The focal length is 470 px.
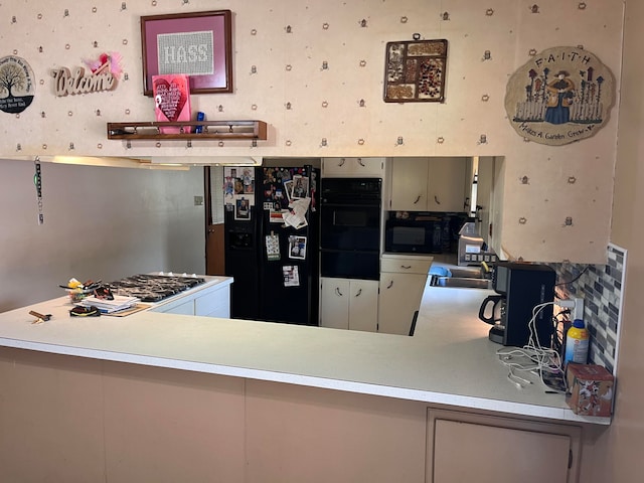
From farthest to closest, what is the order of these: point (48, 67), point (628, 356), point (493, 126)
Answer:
point (48, 67) → point (493, 126) → point (628, 356)

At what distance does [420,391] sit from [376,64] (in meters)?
1.16

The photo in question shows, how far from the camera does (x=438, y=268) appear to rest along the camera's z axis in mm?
4012

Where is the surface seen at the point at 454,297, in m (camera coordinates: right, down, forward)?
(0.86, 0.36, 3.04)

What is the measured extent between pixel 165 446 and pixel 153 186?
3.41 m

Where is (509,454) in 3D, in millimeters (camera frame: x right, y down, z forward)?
(657, 746, 1637)

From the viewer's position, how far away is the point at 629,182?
1399mm

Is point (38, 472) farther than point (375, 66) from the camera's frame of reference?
Yes

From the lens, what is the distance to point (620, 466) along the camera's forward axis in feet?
4.38

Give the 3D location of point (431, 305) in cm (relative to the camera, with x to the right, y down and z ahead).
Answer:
(65, 38, 279)

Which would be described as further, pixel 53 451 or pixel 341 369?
pixel 53 451

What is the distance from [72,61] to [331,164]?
2.72 m

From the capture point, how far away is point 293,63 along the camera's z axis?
5.85 ft

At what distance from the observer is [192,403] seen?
6.47 feet

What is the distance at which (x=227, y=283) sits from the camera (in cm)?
351

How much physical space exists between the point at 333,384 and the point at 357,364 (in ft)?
0.56

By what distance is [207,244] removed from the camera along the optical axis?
6215 millimetres

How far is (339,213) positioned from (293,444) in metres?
2.91

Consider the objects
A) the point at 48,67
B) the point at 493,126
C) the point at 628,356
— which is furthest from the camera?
the point at 48,67

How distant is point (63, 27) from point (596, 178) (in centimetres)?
224

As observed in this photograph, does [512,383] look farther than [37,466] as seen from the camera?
No

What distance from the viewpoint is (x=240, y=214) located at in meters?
4.83

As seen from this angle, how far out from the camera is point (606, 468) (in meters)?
1.44
